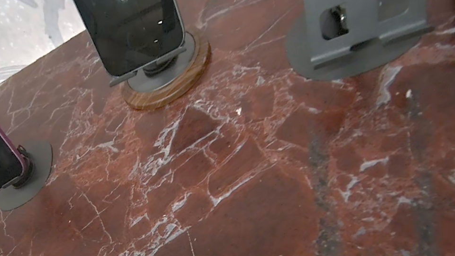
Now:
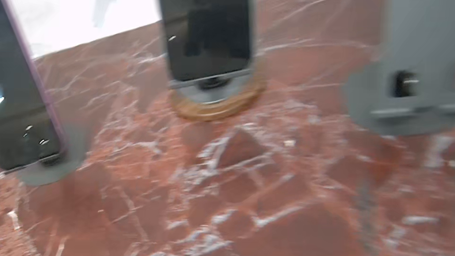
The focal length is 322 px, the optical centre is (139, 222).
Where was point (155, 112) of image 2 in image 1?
[110, 110]
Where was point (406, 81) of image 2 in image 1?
[341, 18]
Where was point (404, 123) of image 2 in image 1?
[349, 63]
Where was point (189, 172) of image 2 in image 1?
[146, 164]
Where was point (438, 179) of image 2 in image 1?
[390, 115]
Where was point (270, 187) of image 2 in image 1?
[223, 162]
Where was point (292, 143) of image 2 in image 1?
[241, 111]
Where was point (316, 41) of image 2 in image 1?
out of view
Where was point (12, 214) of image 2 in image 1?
out of view
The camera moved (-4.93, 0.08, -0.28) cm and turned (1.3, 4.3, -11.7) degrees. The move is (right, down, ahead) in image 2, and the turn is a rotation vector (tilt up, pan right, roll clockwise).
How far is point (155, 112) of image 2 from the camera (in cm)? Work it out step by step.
In image 1: (110, 110)
Lens distortion: small, but non-square pixels can throw off triangulation
Depth: about 33.4 cm
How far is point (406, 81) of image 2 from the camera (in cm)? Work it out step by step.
In image 1: (341, 18)
Lens distortion: small, but non-square pixels can throw off triangulation
Depth: about 21.2 cm
